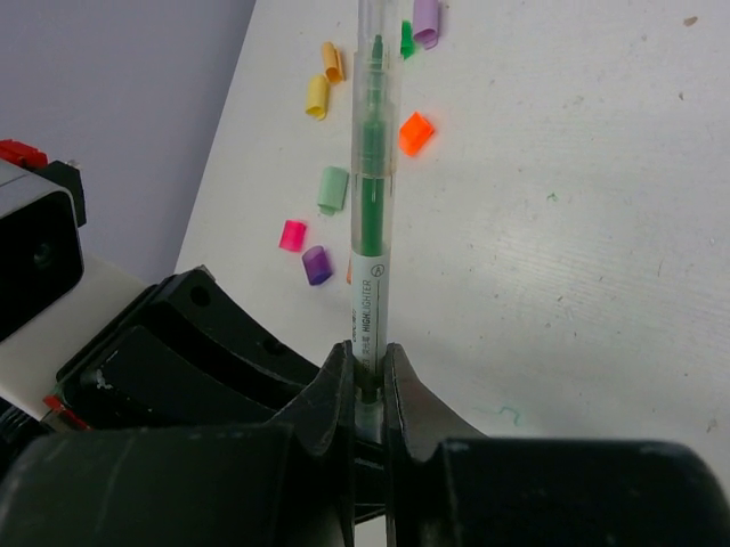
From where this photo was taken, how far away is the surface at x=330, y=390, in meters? 0.101 m
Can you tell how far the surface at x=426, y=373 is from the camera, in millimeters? 341 mm
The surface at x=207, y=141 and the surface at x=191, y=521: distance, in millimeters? 728 mm
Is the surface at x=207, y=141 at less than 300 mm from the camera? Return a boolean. false
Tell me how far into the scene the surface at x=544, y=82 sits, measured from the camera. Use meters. 0.319 m
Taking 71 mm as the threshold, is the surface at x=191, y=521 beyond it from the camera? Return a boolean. false
